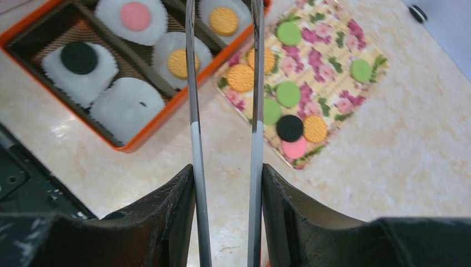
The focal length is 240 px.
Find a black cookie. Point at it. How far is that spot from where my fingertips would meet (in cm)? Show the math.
Where the fingertips would meet: at (229, 168), depth ≈ 14.9 cm
Black cookie: at (79, 57), depth ≈ 34.1 cm
Ahead = object depth - fingertip depth = 34.1 - 14.9 = 19.2 cm
Right of the fingertips ≈ -22.1 cm
Down from the fingertips ≈ -13.2 cm
Total distance = √(ahead² + right² + down²) = √(19.2² + (-22.1)² + (-13.2)²) = 32.1 cm
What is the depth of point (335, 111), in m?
0.435
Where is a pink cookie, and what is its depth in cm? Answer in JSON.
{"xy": [295, 148], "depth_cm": 40.1}
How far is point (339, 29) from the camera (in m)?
0.459
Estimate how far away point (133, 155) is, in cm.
35.3
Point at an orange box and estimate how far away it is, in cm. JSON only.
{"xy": [30, 19], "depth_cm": 29.7}
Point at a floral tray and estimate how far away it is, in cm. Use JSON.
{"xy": [312, 63], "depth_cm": 43.5}
